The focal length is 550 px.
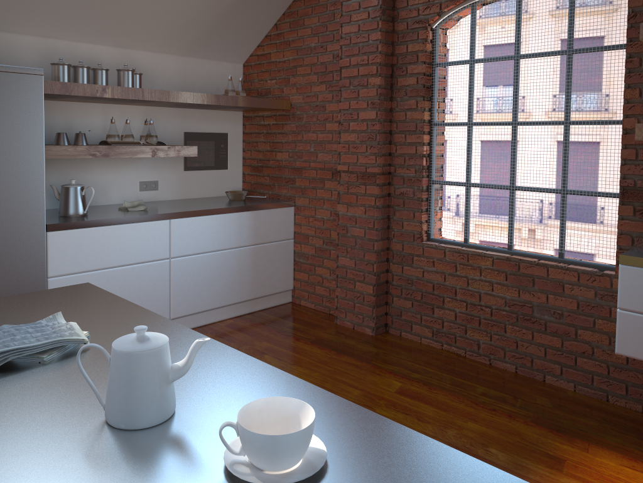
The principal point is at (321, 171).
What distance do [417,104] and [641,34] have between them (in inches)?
59.5

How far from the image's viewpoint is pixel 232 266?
13.9 ft

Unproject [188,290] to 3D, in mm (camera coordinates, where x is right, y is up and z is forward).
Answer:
(-953, -852, 3963)

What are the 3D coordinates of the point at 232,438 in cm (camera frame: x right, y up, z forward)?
(-14, -43, 89)

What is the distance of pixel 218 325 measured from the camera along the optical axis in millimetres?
4104

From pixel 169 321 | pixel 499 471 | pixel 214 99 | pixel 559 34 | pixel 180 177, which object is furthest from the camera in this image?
pixel 559 34

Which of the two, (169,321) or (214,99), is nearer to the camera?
(169,321)

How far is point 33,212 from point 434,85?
103 inches

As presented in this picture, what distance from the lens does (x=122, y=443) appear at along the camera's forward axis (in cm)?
87

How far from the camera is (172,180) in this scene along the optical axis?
15.2 feet

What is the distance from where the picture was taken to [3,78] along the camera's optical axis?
304cm

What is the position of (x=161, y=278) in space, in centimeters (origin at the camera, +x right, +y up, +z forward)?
(-110, -73, 380)

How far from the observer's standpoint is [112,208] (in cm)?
401

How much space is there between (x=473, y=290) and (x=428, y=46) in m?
1.63

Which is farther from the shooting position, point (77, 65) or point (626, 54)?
point (77, 65)

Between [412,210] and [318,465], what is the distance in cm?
311

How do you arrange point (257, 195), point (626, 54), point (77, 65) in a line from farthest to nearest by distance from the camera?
1. point (257, 195)
2. point (77, 65)
3. point (626, 54)

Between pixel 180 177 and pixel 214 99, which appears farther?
pixel 180 177

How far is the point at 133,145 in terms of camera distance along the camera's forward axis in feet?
12.4

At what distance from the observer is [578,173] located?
639 centimetres

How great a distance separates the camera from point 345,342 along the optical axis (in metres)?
3.80

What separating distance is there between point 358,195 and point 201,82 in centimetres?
179

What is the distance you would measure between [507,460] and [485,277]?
1.22m
